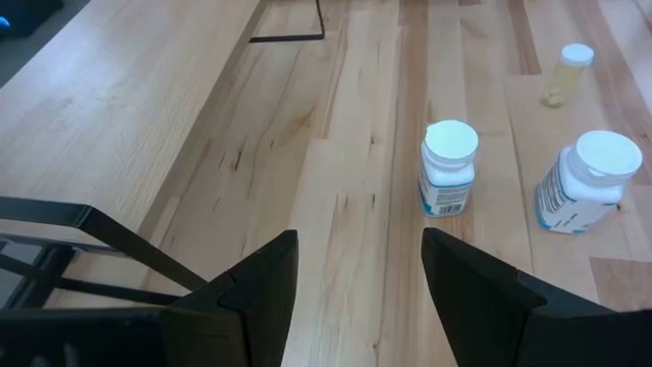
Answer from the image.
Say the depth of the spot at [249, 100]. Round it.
It's about 44 cm away.
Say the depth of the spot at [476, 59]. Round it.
It's about 41 cm away.
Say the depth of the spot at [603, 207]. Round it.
It's about 24 cm away.
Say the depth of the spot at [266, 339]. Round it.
It's about 7 cm away.
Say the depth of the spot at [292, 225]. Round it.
It's about 33 cm away.
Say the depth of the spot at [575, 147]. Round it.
It's about 24 cm away.
